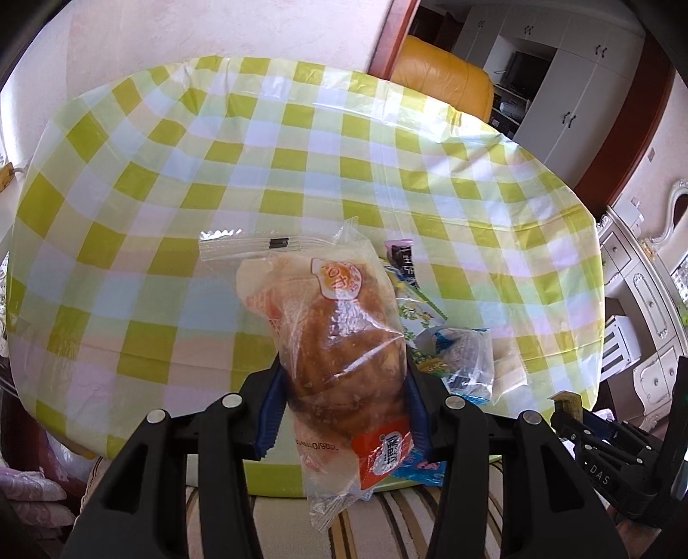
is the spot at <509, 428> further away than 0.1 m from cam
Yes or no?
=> no
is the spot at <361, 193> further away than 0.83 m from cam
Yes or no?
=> no
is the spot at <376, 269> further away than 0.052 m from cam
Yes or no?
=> yes
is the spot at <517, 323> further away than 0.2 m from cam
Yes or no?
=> yes
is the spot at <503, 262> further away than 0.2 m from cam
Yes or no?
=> yes
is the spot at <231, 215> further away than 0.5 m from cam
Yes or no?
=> no
